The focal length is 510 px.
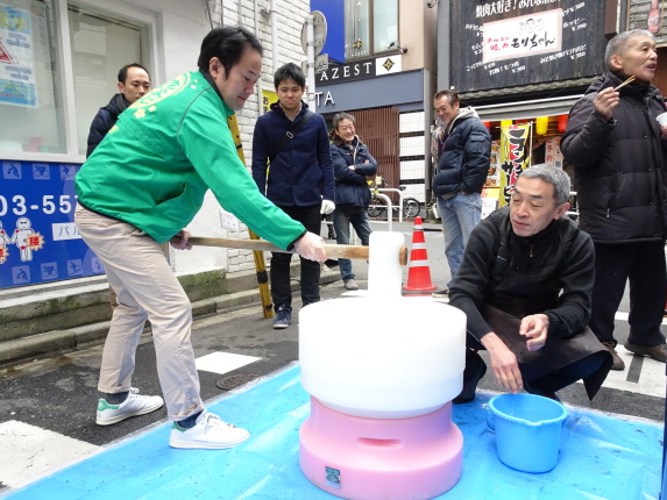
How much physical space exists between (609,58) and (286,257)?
8.69ft

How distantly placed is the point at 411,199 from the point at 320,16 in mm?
10854

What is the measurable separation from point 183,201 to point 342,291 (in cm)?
365

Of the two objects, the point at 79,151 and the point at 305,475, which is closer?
the point at 305,475

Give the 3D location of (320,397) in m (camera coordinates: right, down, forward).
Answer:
(-0.04, 0.50, 1.71)

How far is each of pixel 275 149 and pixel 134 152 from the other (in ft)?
7.02

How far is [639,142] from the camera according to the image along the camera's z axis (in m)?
2.97

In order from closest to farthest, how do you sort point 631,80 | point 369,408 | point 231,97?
point 369,408 → point 231,97 → point 631,80

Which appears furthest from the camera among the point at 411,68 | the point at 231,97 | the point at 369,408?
the point at 411,68

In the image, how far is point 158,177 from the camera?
2030mm

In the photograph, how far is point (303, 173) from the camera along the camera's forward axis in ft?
13.4

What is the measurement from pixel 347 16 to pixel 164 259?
1777cm

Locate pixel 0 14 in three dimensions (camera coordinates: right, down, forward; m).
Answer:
(-2.42, -1.72, 3.66)

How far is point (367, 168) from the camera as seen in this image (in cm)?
547

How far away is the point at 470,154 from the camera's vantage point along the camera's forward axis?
4583 millimetres

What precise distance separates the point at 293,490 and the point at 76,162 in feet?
10.9

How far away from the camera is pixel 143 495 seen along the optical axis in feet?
5.66

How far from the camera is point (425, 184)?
1650 cm

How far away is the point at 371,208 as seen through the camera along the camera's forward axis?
51.9ft

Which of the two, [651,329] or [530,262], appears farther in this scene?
[651,329]

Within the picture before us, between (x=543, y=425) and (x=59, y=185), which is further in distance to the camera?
(x=59, y=185)

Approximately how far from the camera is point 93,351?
12.0 feet

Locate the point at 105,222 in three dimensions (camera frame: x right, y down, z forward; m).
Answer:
(-0.93, -0.11, 2.06)
